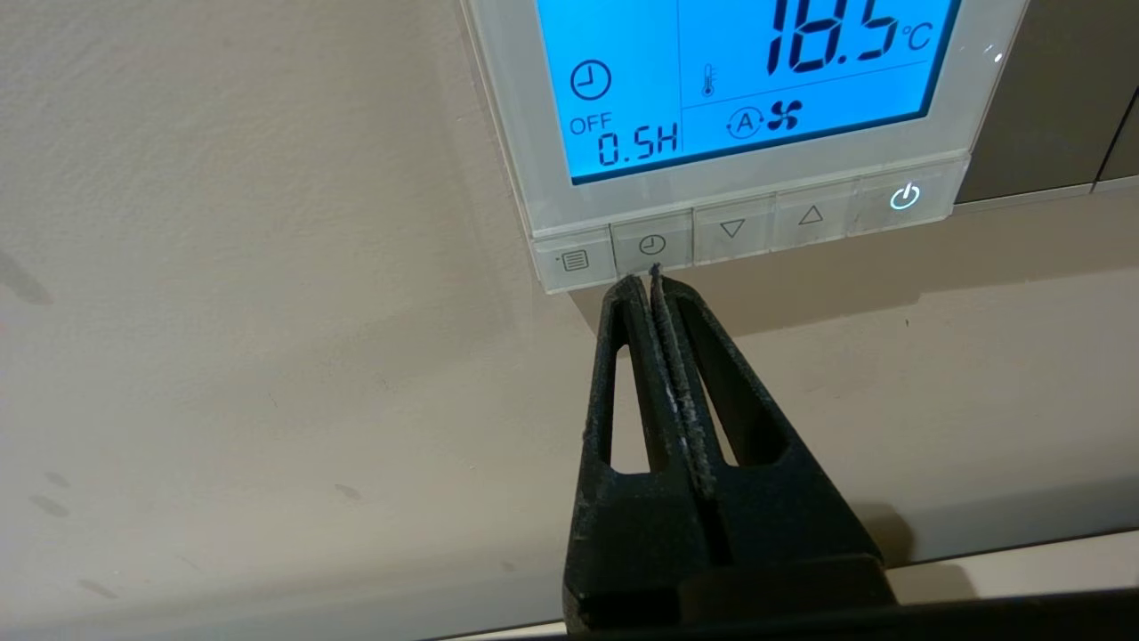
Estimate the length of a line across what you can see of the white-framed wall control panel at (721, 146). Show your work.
True size ≈ 8.4 cm
Opposite edges: (505, 146), (972, 146)
Size in pixels = 972 - 505 = 467 px
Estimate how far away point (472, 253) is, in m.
0.153
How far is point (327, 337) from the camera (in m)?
0.170
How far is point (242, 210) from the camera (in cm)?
14.0
